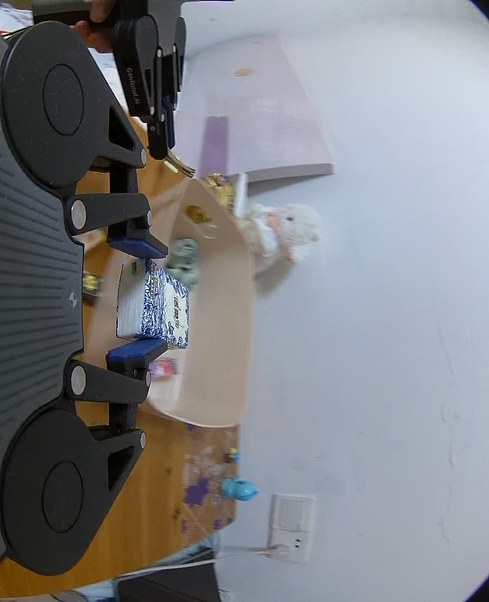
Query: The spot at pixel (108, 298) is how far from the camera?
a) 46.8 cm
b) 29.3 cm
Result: b)
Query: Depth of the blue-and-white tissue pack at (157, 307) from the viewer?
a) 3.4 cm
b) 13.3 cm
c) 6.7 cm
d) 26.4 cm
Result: b)
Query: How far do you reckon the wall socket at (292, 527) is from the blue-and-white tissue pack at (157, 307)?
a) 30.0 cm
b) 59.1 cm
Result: b)
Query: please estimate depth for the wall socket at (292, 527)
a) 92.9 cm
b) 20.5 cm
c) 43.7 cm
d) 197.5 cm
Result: c)
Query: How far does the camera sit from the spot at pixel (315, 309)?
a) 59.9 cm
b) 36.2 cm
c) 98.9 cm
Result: a)
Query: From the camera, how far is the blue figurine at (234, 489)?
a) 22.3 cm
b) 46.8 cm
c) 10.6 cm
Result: b)
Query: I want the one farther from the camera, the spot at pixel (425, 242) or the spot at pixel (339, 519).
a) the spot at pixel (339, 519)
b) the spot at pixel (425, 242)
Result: b)
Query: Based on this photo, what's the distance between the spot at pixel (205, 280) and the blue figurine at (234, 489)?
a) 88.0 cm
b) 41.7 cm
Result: b)
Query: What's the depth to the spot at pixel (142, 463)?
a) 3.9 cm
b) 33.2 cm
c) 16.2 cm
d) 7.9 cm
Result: b)
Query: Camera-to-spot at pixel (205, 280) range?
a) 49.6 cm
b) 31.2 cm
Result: a)
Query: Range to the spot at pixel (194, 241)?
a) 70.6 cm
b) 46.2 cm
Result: b)
